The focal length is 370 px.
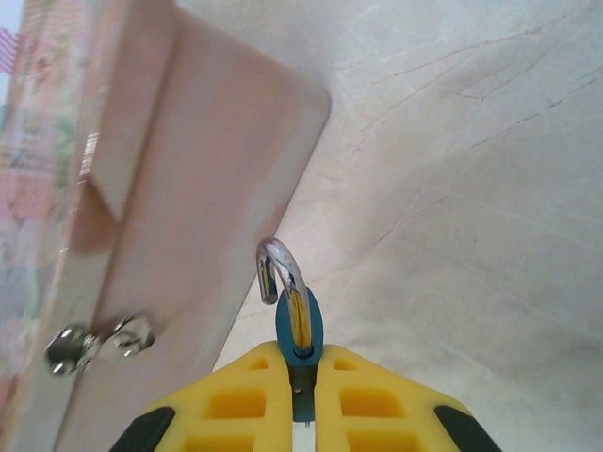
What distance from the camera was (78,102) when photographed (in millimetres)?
117

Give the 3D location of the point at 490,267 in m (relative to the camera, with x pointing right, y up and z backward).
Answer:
(0.058, -0.012, -0.110)

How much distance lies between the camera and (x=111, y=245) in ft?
0.403

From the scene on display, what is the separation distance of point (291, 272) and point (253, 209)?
7.6 centimetres

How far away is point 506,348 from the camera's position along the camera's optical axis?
0.105 meters

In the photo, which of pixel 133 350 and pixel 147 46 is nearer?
pixel 147 46

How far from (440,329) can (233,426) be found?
0.082 m

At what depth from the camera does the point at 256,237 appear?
0.170m

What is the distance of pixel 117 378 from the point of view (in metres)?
0.157

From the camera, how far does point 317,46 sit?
0.168 m

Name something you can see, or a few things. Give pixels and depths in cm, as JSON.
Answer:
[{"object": "padlock", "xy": [299, 325], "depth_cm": 8.6}]

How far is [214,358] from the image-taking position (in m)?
0.196

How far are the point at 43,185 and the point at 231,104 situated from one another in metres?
0.078

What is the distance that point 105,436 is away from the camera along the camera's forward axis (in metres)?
0.171

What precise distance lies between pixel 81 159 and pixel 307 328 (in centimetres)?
8.3

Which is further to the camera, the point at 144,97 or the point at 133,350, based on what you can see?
the point at 133,350

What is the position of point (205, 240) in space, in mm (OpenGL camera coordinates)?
(-37, -5, -151)

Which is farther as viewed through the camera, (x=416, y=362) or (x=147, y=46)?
(x=416, y=362)
